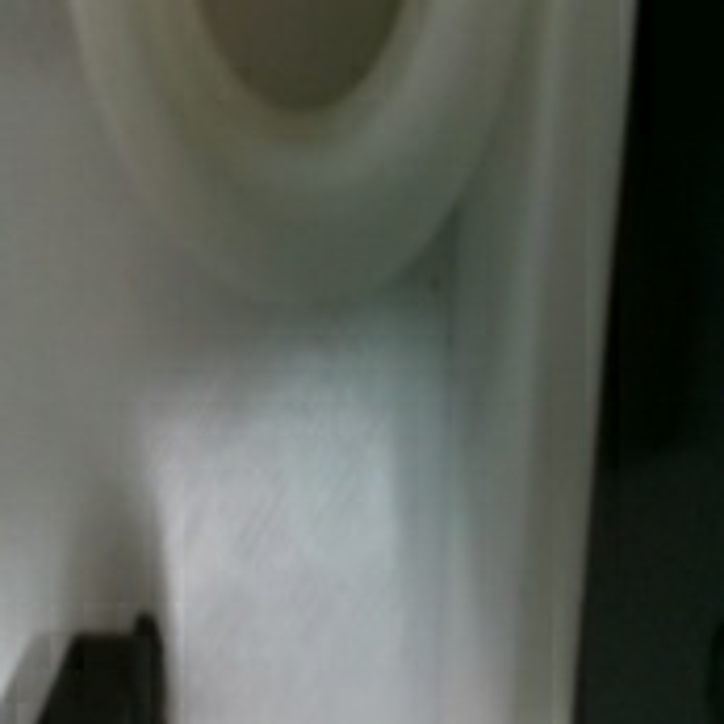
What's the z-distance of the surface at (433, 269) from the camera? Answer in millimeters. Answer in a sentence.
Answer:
The surface at (433, 269) is at a depth of 85 mm.
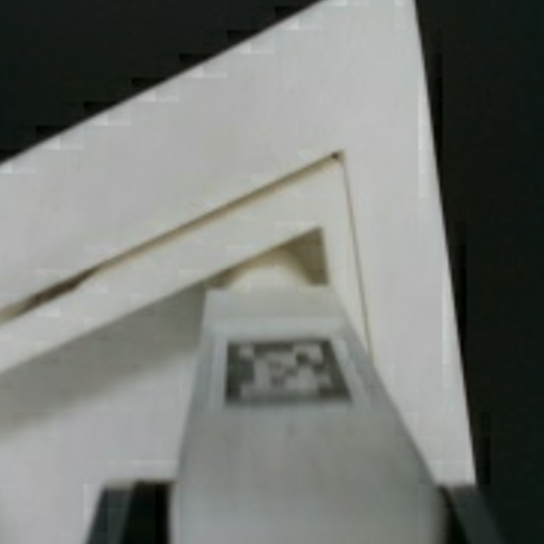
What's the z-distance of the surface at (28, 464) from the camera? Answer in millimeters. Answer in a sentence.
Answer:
The surface at (28, 464) is at a depth of 152 mm.
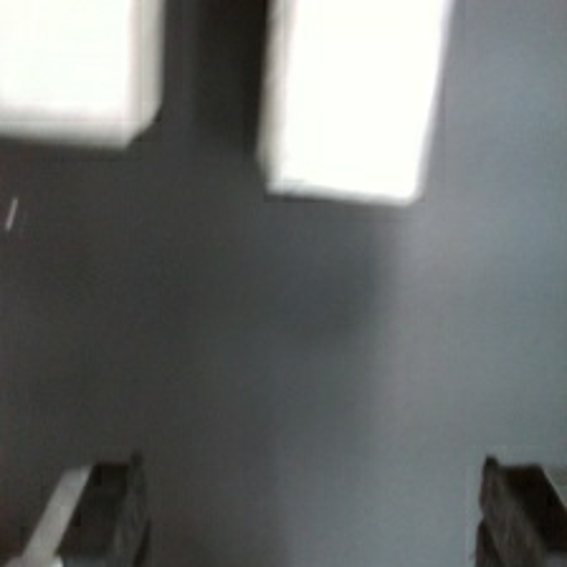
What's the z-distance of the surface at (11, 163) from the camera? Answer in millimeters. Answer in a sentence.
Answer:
The surface at (11, 163) is at a depth of 102 mm.
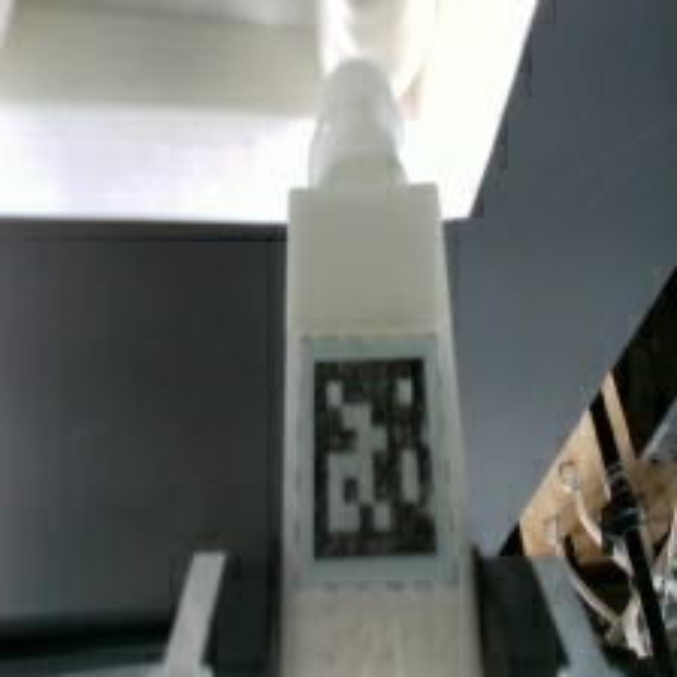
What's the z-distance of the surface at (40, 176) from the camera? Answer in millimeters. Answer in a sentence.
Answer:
The surface at (40, 176) is at a depth of 148 mm.
